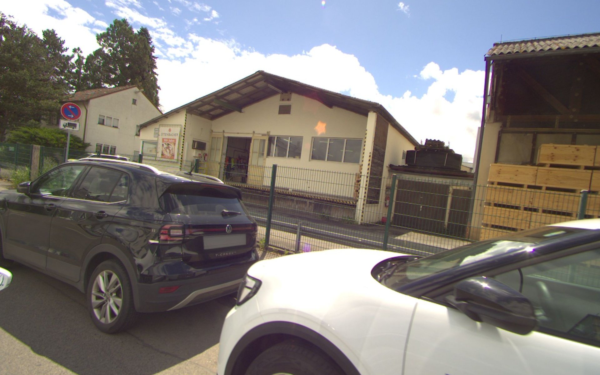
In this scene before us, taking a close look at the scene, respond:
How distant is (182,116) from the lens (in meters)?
19.4

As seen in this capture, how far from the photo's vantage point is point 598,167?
9.48 meters

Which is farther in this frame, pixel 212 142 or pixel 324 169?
pixel 212 142

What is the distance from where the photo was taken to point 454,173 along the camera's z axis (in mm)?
14052

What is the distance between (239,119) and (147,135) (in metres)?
6.81

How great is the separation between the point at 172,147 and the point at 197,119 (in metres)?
2.36

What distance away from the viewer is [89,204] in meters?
3.30

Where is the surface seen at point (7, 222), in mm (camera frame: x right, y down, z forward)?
(-3600, 309, 3782)

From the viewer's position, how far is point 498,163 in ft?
37.3

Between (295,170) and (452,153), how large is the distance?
7.95 meters

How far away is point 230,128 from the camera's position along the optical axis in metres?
20.1

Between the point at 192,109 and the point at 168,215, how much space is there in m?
17.9

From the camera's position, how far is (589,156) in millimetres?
9446

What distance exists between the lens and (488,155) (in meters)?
11.7

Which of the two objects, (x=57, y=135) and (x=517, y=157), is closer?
(x=517, y=157)

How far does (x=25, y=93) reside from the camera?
28.4m

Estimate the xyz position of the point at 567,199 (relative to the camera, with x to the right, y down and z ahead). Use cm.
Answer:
(841, 11, 977)

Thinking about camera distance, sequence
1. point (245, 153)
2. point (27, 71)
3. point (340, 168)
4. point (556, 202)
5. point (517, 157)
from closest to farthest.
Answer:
point (556, 202) < point (517, 157) < point (340, 168) < point (245, 153) < point (27, 71)

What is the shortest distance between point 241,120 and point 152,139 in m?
6.53

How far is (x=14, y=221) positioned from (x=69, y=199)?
1.08 metres

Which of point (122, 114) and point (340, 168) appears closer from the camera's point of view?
point (340, 168)

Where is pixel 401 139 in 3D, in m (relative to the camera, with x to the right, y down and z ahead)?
(5.46, -2.95, 16.80)

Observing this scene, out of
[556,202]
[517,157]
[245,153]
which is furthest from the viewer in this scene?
[245,153]
